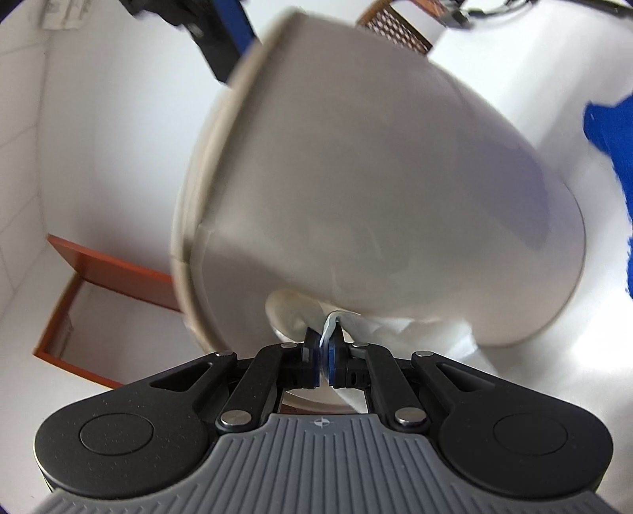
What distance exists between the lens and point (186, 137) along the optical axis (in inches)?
64.65

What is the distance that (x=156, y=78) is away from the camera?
4.287ft

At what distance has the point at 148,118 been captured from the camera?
1489 millimetres

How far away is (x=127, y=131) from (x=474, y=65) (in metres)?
1.97

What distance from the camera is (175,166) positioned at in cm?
177.9

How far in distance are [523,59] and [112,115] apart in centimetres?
209.0

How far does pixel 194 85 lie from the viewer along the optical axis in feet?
4.60

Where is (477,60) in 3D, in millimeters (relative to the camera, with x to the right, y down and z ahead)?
(282, -358, 364)

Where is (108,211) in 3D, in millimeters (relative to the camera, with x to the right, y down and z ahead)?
(-1679, -447, 1946)

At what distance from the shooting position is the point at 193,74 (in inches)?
53.06

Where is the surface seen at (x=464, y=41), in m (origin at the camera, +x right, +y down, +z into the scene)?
(0.293, -0.441, 0.399)

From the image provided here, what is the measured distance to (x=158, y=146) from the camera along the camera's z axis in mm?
1644

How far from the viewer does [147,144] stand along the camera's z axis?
1617 millimetres

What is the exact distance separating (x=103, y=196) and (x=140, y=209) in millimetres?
344

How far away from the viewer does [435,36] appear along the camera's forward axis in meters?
1.07
